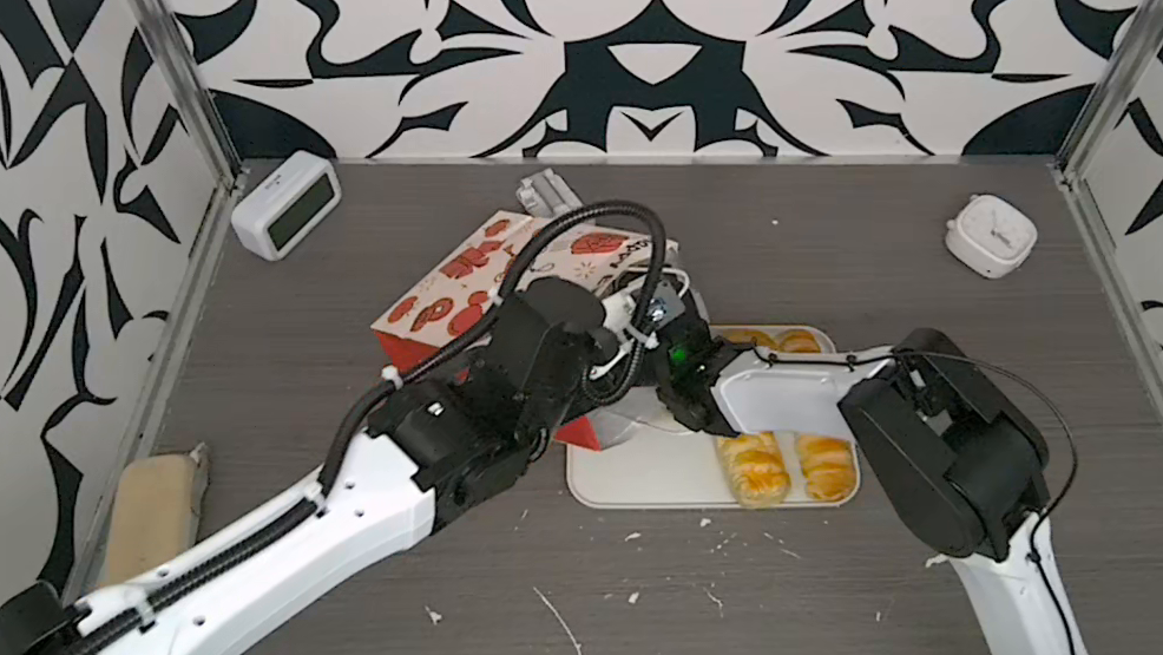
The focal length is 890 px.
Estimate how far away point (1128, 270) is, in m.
1.175
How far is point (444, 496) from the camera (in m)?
0.531
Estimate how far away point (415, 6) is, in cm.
109.1
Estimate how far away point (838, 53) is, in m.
1.166
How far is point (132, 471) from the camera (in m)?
0.897
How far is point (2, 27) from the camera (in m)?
0.825
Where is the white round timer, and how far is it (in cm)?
(991, 235), 111.0 cm
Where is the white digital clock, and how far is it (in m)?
(288, 201), 1.089 m
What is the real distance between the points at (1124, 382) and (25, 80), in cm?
121.8
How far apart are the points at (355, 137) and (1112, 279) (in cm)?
103.0
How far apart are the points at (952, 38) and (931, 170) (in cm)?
19.9
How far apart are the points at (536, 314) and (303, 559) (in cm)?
19.0
